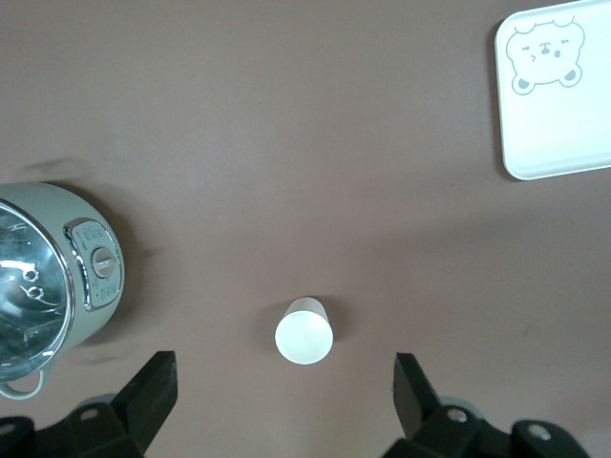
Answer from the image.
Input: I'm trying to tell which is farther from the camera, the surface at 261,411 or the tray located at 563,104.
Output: The surface at 261,411
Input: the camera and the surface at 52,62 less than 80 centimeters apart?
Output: Yes
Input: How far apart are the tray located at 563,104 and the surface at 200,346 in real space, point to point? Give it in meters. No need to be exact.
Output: 0.64 meters
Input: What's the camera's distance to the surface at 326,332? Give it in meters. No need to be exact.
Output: 0.49 meters
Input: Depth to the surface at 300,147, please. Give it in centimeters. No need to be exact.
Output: 53 centimeters
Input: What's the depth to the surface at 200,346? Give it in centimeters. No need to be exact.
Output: 59 centimeters
